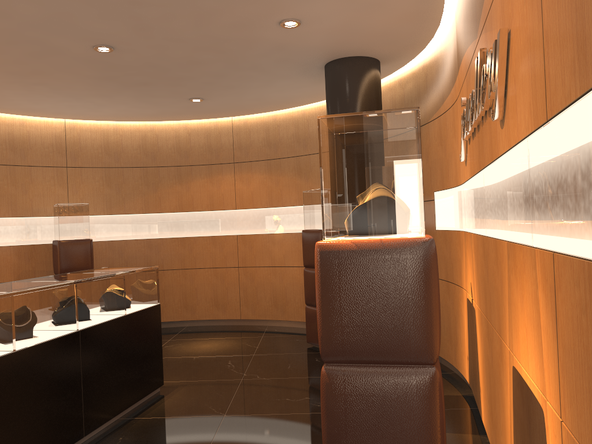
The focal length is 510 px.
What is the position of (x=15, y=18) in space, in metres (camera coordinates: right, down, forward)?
(-2.24, -1.62, 4.10)

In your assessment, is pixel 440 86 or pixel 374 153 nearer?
pixel 374 153

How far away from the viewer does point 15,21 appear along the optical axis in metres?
4.15

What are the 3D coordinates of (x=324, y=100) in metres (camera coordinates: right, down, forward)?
(0.40, -1.72, 7.25)

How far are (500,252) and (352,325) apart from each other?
1.01 metres

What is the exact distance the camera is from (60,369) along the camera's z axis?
11.8 ft

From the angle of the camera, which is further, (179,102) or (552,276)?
(179,102)

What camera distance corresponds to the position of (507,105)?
2210 millimetres

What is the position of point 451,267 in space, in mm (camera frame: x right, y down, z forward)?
(1516, 447, 4990)

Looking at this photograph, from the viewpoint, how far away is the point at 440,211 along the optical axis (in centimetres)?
529

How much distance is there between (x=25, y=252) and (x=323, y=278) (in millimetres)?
6751

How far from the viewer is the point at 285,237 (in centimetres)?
786

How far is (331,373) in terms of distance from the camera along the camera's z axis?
2018 mm

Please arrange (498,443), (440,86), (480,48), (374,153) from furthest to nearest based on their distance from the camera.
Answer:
(440,86) > (498,443) > (480,48) > (374,153)

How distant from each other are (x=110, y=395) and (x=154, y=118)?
4.90 metres

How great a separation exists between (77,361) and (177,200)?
15.4ft

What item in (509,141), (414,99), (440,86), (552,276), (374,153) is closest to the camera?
(552,276)

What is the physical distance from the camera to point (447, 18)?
4.60 metres

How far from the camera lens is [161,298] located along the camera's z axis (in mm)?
8236

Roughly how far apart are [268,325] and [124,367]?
3860 mm

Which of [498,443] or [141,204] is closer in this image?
[498,443]

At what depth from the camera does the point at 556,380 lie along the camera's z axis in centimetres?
161

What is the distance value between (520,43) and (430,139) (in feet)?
11.8
